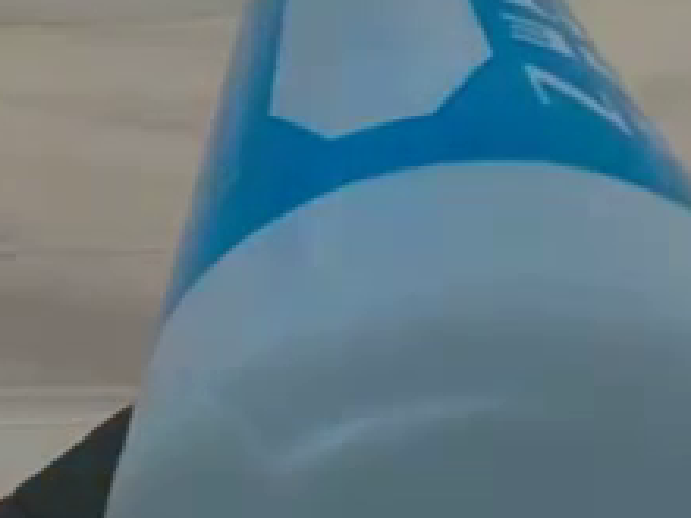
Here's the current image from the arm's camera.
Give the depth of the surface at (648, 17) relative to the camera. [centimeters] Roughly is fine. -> 26 centimeters
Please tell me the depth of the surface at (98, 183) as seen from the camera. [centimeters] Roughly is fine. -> 29 centimeters
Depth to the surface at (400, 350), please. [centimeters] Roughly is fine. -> 6 centimeters
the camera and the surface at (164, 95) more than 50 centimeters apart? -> No
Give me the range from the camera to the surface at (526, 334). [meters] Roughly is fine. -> 0.06 meters
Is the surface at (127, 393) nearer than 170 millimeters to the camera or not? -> No
